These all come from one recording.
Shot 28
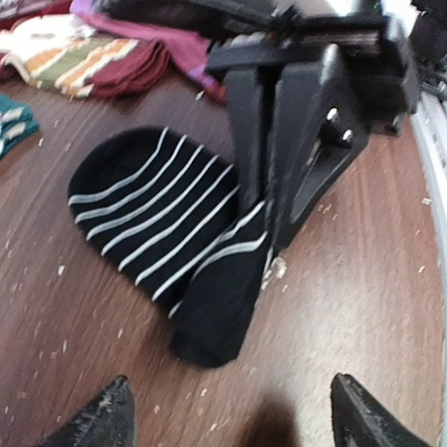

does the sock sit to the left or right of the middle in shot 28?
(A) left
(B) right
(A) left

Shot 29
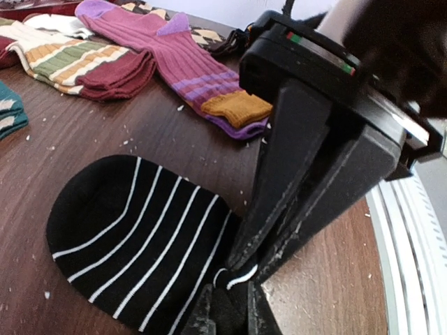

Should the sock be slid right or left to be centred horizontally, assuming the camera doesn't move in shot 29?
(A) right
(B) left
(A) right

